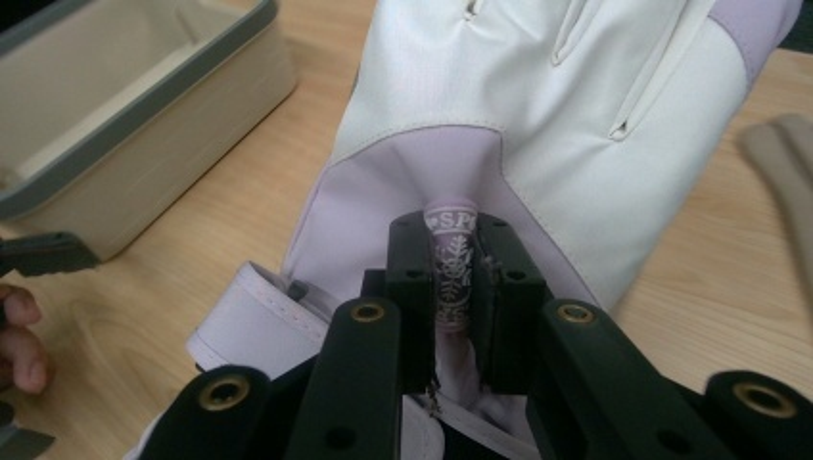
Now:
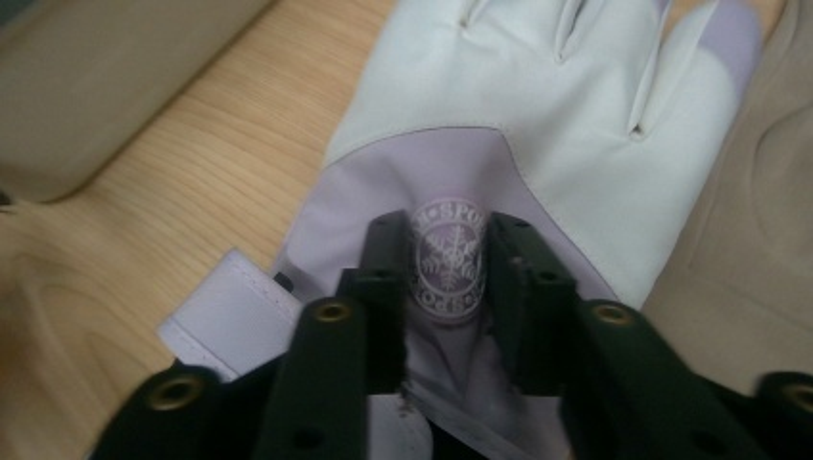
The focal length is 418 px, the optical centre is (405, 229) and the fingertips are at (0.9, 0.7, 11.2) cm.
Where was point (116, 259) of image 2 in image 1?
[143, 301]
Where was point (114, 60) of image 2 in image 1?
[152, 172]
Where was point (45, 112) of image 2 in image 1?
[107, 205]
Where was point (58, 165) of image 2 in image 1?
[109, 239]
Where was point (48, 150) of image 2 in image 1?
[105, 229]
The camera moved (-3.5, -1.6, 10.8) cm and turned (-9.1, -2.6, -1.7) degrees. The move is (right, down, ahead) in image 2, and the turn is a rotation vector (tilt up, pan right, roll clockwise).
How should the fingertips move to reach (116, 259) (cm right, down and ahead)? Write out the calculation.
Same point in image 1: (143, 301)
Lens distortion: small
Corrected for the turn = (143, 301) rotated by (9.1, 2.6, 1.7) degrees = (171, 226)
Disparity in x = 171 − 116 = 55 px
Pixels from centre = 171 − 405 = -234 px
Depth = (focal length × move right − pixels from centre × move ahead) / disparity = (418 × (-3.5) − (-234) × 10.8) / 55 = (-1463 − (-2527.2)) / 55 = 1064.2 / 55 = 19.3 cm
Right of the camera ≈ -13.6 cm
Down from the camera ≈ 1.4 cm
Offset = (right, down, depth) − fingertips = (-13.6, 1.4, 19.3) − (0.9, 0.7, 11.2) = (-14.5, 0.7, 8.1) cm
Between the fingers? no
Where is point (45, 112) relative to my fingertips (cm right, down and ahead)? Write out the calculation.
Same point in image 1: (107, 205)
Lens distortion: small
Corrected for the turn = (107, 205) rotated by (9.1, 2.6, 1.7) degrees = (130, 130)
Disparity in x = 130 − 45 = 85 px
Pixels from centre = 130 − 405 = -275 px
Depth = (focal length × move right − pixels from centre × move ahead) / disparity = (418 × (-3.5) − (-275) × 10.8) / 85 = (-1463 − (-2970)) / 85 = 1507 / 85 = 17.7 cm
Right of the camera ≈ -15.4 cm
Down from the camera ≈ -5.1 cm
Offset = (right, down, depth) − fingertips = (-15.4, -5.1, 17.7) − (0.9, 0.7, 11.2) = (-16.3, -5.8, 6.5) cm
Between the fingers? no
